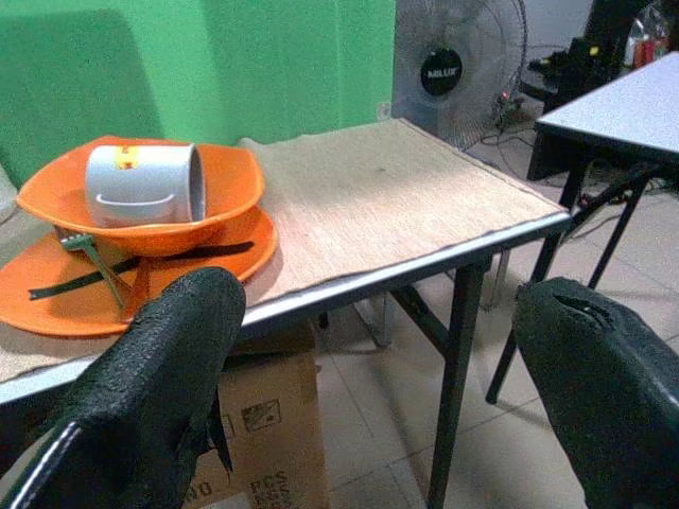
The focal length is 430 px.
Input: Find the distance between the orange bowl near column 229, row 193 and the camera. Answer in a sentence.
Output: That's 0.405m.
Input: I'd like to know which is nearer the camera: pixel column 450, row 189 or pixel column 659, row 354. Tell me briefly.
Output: Going with pixel column 659, row 354.
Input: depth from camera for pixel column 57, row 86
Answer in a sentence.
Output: It's 0.479m away.
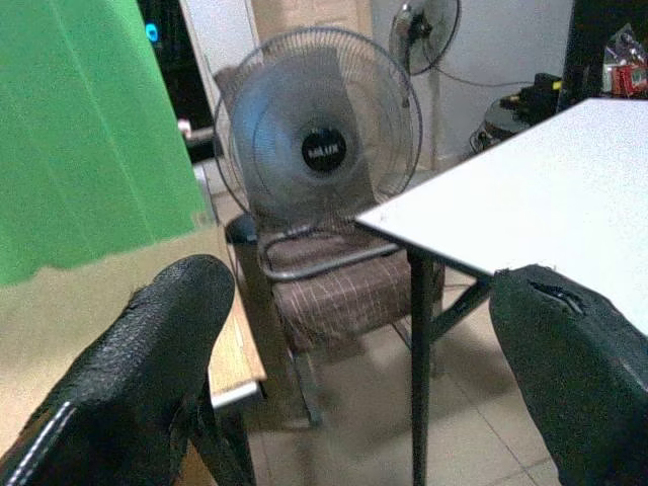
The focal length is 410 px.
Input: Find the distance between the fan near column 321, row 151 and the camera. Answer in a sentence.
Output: That's 0.849m.
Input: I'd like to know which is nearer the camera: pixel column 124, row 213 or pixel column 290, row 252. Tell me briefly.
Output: Going with pixel column 124, row 213.
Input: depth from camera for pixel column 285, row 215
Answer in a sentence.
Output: It's 0.959m away.
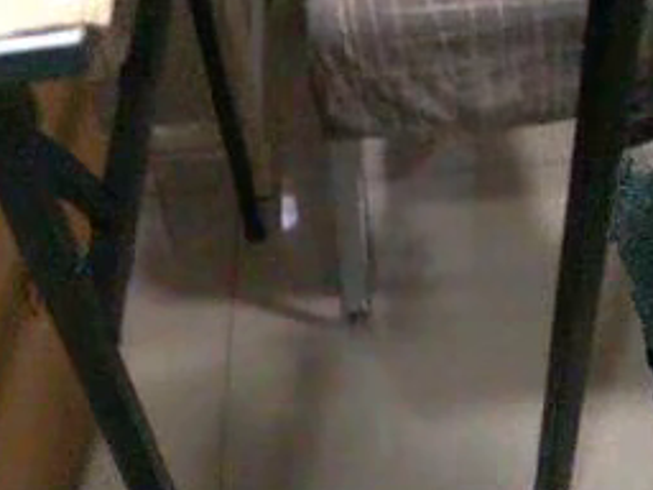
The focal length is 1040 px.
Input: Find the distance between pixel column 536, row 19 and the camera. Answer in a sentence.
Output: That's 0.855m.
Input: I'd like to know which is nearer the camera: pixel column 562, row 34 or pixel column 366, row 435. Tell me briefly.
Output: Going with pixel column 562, row 34.
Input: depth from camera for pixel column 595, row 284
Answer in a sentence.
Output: It's 0.751m away.
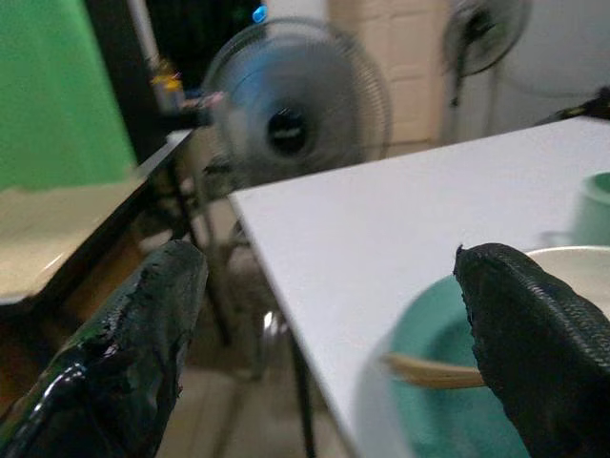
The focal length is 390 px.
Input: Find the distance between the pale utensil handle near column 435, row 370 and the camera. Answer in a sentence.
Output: That's 0.220m.
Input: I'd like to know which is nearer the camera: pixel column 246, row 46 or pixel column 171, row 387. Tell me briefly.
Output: Going with pixel column 171, row 387.
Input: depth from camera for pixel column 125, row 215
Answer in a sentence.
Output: It's 0.621m away.
